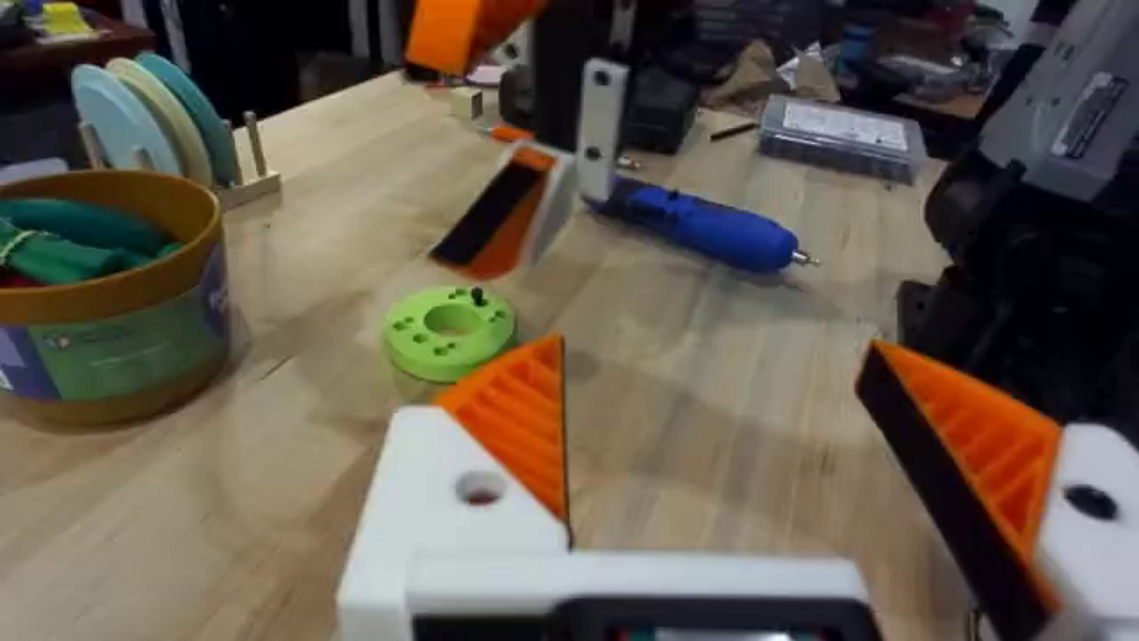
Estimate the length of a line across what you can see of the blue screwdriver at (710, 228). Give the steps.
True span ≈ 4.4 cm
Opposite edges: (701, 252), (720, 205)
Apparent span = √((720 − 701)² + (252 − 205)²) = 51 px
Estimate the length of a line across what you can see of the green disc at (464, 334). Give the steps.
True span ≈ 8.4 cm
Opposite edges: (383, 334), (513, 334)
Apparent span = 513 − 383 = 130 px
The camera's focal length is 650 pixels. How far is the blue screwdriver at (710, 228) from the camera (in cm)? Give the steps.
Distance from the camera = focal length × true span / apparent span = 650 × 4.4 / 51 = 56.1 cm
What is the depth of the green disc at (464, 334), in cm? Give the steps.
Distance from the camera = focal length × true span / apparent span = 650 × 8.4 / 130 = 42.0 cm
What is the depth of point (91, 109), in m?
0.50
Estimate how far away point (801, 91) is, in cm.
108.4
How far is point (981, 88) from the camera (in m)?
1.35
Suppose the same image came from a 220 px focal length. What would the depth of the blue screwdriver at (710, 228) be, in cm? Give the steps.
Distance from the camera = focal length × true span / apparent span = 220 × 4.4 / 51 = 19.0 cm
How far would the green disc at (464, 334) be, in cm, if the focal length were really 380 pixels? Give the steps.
Distance from the camera = focal length × true span / apparent span = 380 × 8.4 / 130 = 24.6 cm
